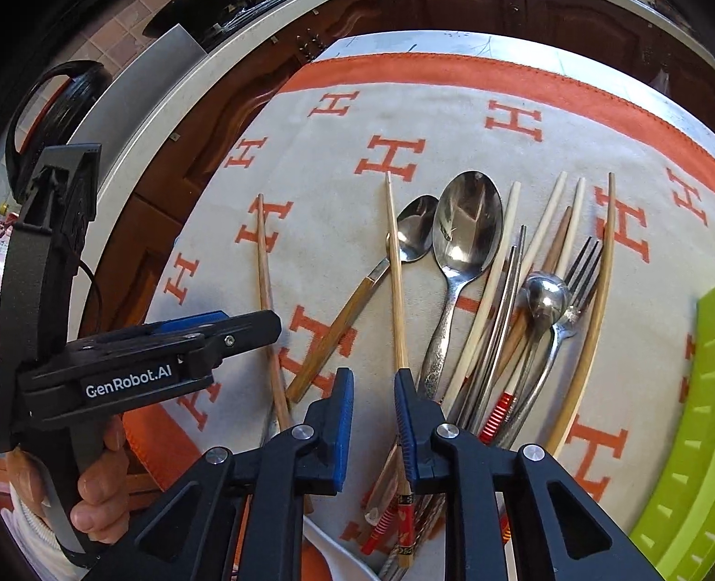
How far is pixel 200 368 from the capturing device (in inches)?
3.77

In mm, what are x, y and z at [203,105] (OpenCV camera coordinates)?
(-222, -269, 297)

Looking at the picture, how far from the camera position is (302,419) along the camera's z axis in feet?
0.51

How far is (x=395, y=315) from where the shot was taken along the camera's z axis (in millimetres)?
151

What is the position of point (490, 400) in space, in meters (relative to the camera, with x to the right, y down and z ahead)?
(0.068, 0.055, 0.125)

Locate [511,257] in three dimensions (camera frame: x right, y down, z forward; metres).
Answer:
(0.085, -0.020, 0.140)

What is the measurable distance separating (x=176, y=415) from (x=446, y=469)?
9.29 inches

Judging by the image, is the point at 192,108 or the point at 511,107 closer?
the point at 511,107

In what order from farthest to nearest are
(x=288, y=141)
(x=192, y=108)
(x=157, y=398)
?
(x=192, y=108) → (x=288, y=141) → (x=157, y=398)

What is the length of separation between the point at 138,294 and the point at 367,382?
14.89 inches

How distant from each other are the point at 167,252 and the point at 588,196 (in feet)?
1.60

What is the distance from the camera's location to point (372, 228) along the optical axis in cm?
18.0

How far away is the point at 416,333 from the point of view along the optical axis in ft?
0.49

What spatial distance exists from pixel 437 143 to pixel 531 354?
6.27 inches

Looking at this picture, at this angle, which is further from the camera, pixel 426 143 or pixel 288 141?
pixel 288 141

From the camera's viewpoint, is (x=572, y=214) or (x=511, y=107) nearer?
(x=572, y=214)

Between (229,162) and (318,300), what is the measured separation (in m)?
0.22

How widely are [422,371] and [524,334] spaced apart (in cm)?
5.8

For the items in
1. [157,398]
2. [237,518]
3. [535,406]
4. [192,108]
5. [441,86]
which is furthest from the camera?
[192,108]

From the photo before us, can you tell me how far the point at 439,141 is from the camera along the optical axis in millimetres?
185

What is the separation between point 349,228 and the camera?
0.609 ft

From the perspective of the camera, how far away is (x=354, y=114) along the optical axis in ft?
0.75

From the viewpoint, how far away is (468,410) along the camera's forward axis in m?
0.12
